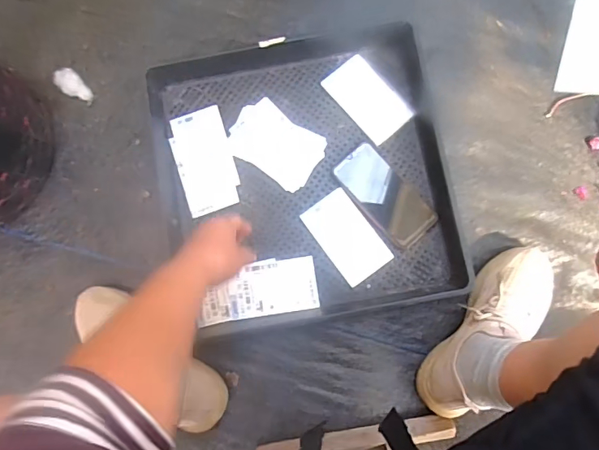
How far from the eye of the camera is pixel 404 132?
705mm

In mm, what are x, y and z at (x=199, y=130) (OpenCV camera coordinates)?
(-155, -146, 708)

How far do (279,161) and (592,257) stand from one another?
48.4cm

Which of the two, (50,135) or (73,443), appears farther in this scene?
(50,135)

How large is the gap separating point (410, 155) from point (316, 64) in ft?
0.672

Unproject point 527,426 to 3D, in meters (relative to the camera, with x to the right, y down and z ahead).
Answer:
(0.176, 0.154, 0.353)

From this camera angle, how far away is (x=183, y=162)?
0.703 meters

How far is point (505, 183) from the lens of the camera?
27.59 inches

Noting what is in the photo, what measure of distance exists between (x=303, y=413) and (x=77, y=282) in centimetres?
39.2

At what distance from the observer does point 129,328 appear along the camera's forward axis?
33.8 cm

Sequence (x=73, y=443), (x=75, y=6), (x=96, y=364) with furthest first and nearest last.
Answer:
(x=75, y=6) > (x=96, y=364) > (x=73, y=443)

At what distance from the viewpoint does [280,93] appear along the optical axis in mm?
705

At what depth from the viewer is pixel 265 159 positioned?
69.8 centimetres

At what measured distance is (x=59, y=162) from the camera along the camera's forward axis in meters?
0.722

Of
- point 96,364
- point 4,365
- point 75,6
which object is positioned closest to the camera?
point 96,364

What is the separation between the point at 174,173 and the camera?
0.698m

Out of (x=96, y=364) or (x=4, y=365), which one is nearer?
(x=96, y=364)

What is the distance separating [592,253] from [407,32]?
42.5 centimetres

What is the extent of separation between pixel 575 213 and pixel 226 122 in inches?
21.49

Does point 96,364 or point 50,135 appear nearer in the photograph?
point 96,364

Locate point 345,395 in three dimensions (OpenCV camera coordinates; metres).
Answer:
(0.067, 0.251, 0.674)

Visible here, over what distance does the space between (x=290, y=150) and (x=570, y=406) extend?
1.608 ft

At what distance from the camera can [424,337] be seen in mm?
672
